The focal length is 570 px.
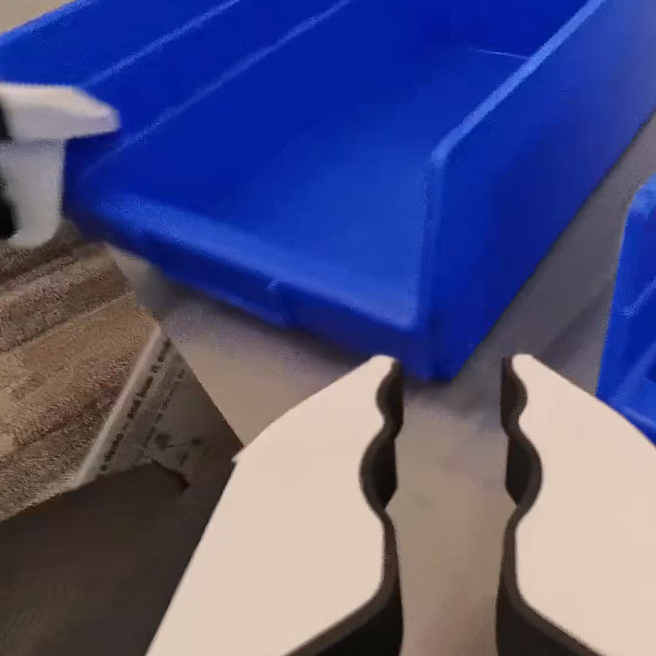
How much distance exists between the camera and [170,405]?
56.8cm

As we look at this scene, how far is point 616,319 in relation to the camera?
0.126m

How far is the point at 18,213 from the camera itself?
0.276 meters

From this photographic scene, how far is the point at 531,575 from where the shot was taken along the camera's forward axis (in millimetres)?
66

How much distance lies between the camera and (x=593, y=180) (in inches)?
10.31

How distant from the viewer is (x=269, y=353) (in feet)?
0.856

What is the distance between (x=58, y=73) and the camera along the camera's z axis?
290mm

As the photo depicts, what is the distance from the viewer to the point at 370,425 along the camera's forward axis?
10.1cm
